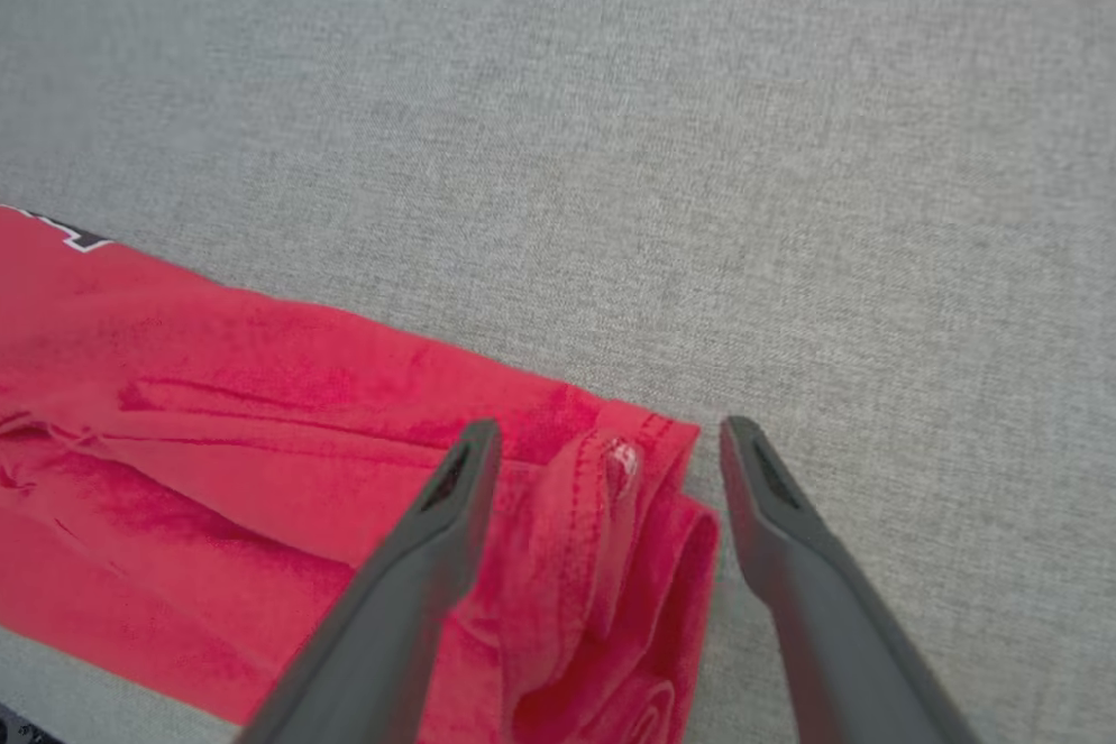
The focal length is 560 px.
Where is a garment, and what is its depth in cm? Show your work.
Position in the image: (179, 433)
Edges: (201, 707), (327, 309)
Span in the image = sqrt((327 - 201)**2 + (707 - 309)**2) = 417 px
Actual span ~ 10.9 cm
Distance from the camera = focal length * actual span / span in the image = 560 * 10.9 / 417 = 14.6 cm
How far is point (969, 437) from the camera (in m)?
0.132
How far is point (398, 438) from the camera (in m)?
0.139
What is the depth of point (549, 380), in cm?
14.3
